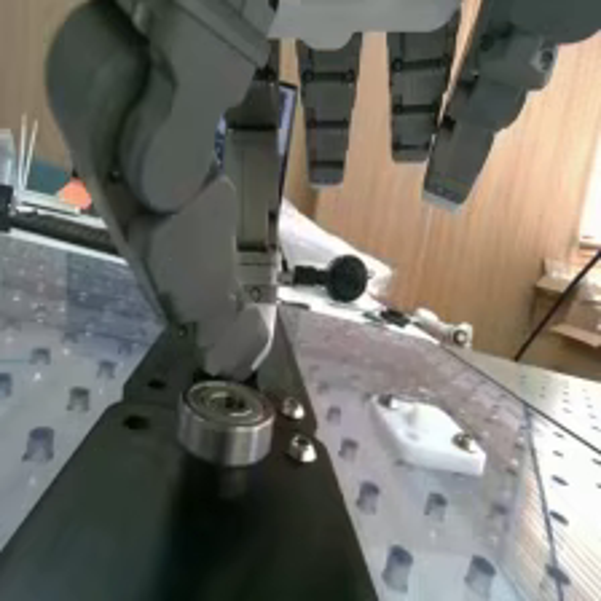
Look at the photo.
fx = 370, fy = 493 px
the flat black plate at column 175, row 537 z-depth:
0.073 metres
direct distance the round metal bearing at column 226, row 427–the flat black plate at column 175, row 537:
0.019 metres
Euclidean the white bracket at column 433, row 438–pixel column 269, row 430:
0.091 metres
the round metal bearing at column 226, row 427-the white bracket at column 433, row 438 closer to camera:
the round metal bearing
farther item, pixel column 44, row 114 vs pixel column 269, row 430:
pixel column 44, row 114
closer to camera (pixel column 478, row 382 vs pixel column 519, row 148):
pixel column 478, row 382
